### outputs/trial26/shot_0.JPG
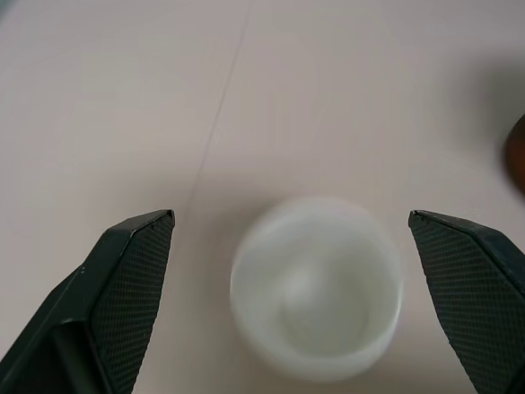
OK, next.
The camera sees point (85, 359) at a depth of 6.0 cm.
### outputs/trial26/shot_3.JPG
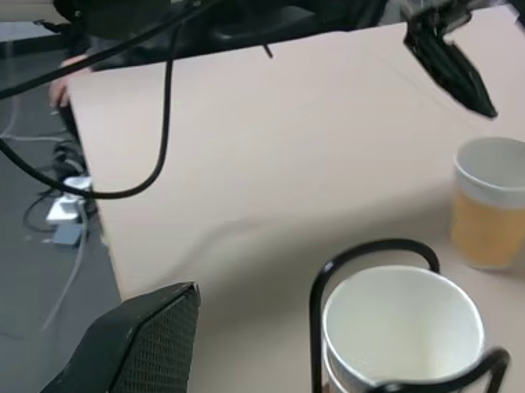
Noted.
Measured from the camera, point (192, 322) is 9.9 cm away.
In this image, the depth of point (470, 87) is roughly 34.0 cm.
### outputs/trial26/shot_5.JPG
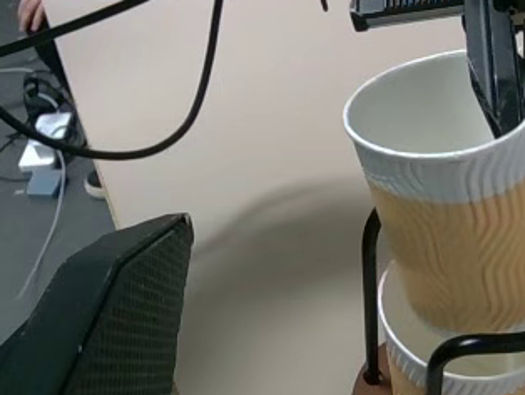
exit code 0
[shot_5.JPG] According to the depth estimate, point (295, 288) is 38.4 cm from the camera.
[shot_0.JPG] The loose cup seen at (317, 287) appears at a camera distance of 23.0 cm.
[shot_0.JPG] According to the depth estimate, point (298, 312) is 22.4 cm from the camera.
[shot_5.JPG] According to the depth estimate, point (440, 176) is 19.1 cm from the camera.
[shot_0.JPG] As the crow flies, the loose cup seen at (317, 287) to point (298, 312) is 2.0 cm.
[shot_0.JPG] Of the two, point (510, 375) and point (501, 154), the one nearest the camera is point (510, 375).
